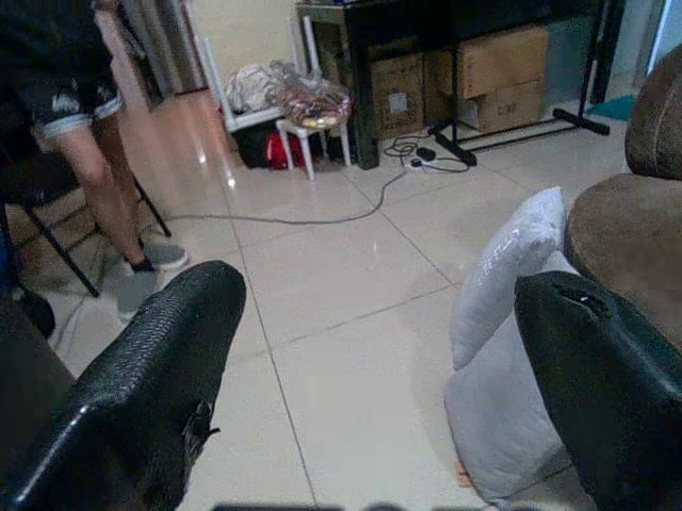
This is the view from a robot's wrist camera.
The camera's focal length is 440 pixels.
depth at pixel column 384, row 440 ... 917 millimeters.
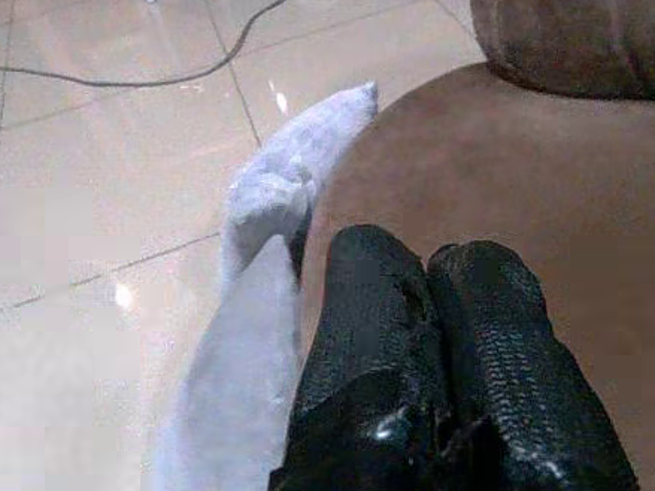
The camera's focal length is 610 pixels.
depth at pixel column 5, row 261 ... 1212 millimeters.
